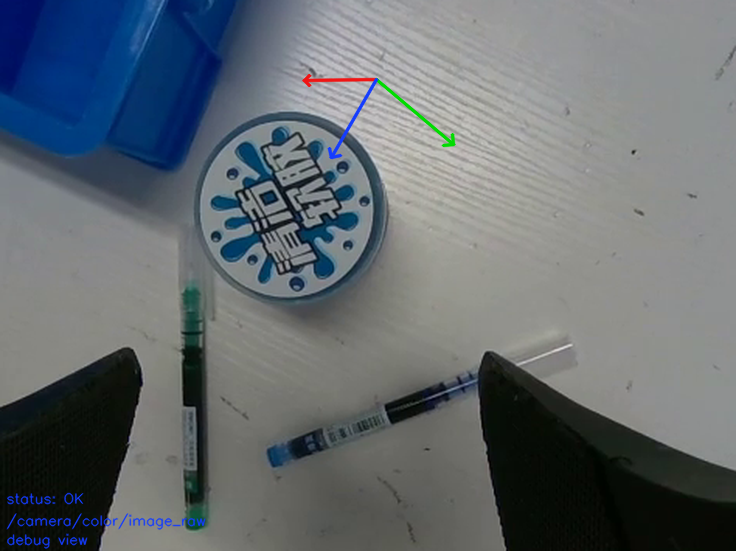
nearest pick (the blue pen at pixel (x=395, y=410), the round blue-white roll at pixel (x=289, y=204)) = the round blue-white roll
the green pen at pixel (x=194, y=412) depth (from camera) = 26.9 cm
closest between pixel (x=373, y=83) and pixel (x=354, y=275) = pixel (x=354, y=275)
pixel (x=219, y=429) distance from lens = 27.6 cm
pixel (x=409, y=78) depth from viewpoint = 26.4 cm
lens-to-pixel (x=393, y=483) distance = 27.4 cm
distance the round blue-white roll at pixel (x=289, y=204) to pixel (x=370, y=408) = 11.3 cm
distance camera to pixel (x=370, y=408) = 27.2 cm
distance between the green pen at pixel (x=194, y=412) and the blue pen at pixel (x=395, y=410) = 9.0 cm
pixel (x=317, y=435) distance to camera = 26.9 cm
